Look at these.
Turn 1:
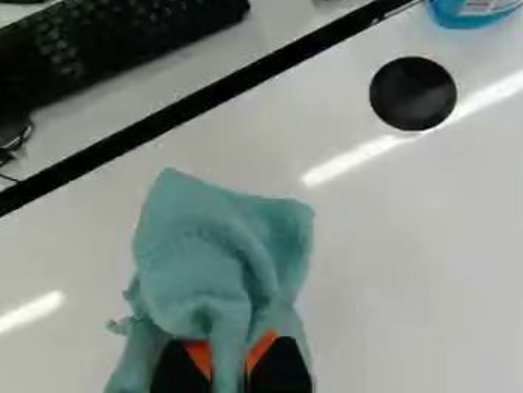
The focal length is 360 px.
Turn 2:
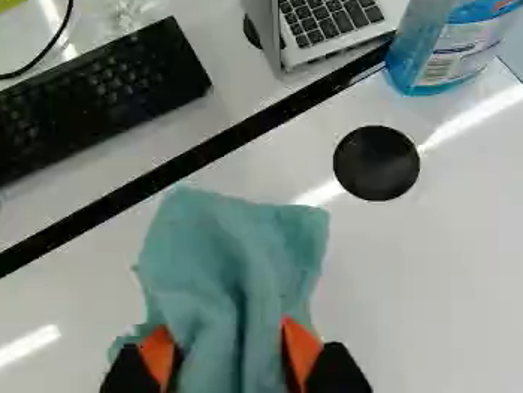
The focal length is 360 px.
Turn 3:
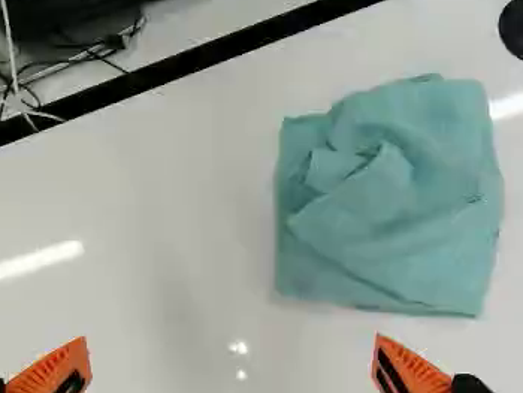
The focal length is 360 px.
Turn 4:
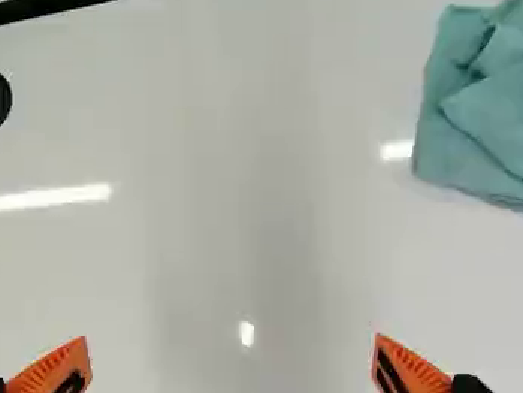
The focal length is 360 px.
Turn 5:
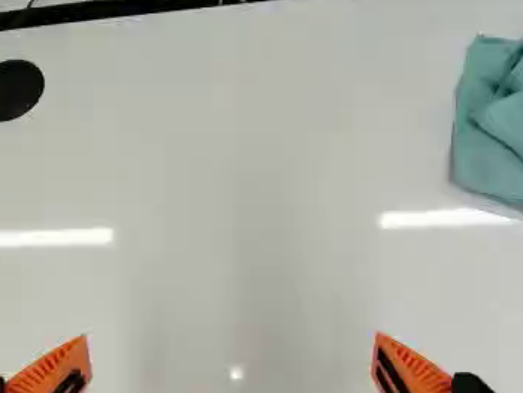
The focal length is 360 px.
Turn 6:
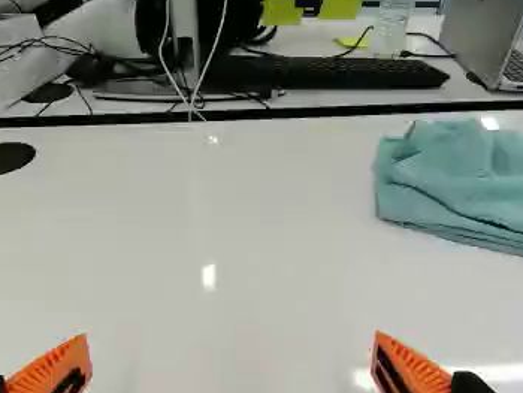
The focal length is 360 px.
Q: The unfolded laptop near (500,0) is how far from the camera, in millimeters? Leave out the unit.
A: 711
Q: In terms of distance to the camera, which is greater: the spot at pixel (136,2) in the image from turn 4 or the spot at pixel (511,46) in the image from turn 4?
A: spot at pixel (136,2) in the image from turn 4
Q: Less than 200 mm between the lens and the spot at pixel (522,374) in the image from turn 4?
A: no
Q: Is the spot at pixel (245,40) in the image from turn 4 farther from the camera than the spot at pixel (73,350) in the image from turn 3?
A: yes
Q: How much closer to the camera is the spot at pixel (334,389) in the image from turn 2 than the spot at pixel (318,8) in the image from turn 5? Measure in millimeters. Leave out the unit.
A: 360
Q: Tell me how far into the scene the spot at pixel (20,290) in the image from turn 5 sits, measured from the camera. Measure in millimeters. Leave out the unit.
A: 312
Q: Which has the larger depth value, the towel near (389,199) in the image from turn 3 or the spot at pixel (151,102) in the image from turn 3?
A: spot at pixel (151,102) in the image from turn 3
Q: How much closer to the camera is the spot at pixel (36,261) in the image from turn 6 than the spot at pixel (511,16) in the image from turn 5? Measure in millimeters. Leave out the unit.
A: 157
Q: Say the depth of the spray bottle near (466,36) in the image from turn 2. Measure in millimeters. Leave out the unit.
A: 366
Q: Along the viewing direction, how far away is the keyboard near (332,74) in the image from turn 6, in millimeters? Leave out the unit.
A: 711
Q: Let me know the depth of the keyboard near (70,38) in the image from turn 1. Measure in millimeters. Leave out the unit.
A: 440
